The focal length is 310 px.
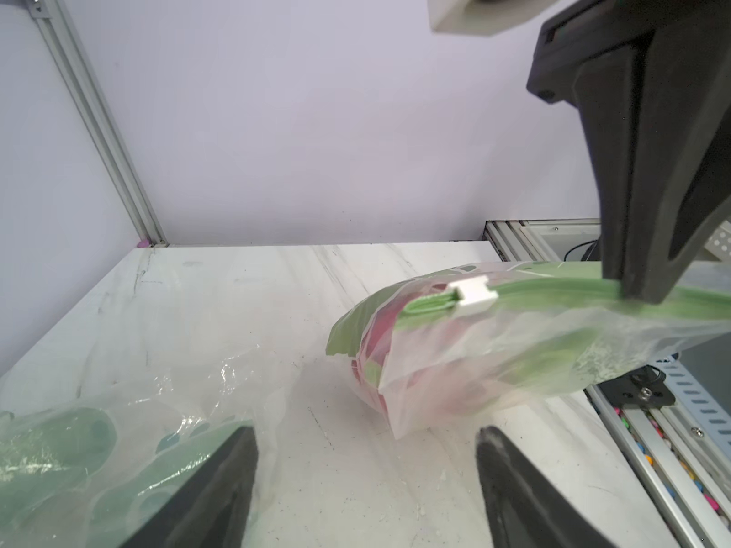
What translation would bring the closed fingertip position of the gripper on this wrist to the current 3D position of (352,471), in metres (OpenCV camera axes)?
(-0.014, 0.130, 0.207)

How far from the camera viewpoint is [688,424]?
330mm

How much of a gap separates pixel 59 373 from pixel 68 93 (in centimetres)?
41.0

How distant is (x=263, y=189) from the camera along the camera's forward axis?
2.035 feet

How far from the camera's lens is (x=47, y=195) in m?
0.467

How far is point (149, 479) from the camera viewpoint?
30.0cm

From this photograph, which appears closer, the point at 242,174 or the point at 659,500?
the point at 659,500

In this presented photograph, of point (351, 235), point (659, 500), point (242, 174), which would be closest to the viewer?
point (659, 500)

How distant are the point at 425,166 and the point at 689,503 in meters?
0.539

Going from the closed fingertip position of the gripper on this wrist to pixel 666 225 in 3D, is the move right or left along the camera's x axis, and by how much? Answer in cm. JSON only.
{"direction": "right", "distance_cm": 9.8}

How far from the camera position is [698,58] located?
0.084 metres

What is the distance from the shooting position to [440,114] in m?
0.548

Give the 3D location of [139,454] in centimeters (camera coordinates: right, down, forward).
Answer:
(-22.8, 17.1, 31.8)

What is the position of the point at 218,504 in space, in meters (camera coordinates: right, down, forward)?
(-0.035, 0.051, 0.074)

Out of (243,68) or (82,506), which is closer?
(82,506)

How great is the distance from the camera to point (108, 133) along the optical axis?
54.7 cm

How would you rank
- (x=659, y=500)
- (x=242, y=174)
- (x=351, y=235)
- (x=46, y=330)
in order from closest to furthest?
(x=659, y=500), (x=46, y=330), (x=242, y=174), (x=351, y=235)

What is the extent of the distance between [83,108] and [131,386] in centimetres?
44.4

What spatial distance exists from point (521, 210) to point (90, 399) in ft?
2.515

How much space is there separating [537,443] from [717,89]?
1.076 feet

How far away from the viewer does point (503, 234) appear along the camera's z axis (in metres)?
0.638

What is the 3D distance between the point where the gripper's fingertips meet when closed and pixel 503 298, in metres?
0.062

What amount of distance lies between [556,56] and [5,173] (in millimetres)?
625

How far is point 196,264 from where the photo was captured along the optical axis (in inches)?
22.46

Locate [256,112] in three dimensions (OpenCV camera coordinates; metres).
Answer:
(-0.190, -0.265, 0.541)

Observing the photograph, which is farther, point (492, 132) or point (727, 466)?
point (492, 132)

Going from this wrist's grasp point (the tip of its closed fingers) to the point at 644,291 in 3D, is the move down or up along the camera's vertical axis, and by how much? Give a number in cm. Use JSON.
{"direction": "up", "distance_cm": 4.3}
